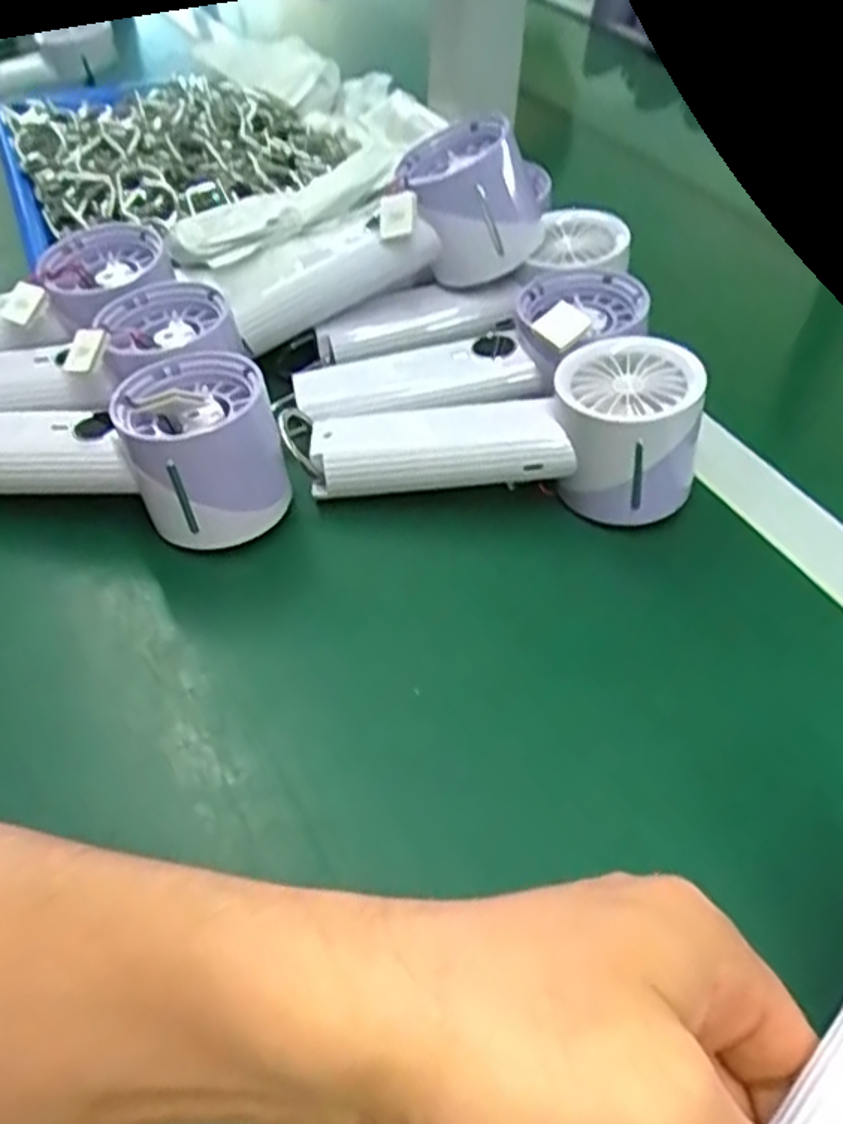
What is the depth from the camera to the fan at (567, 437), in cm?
40.6
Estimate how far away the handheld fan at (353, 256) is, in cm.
46.4
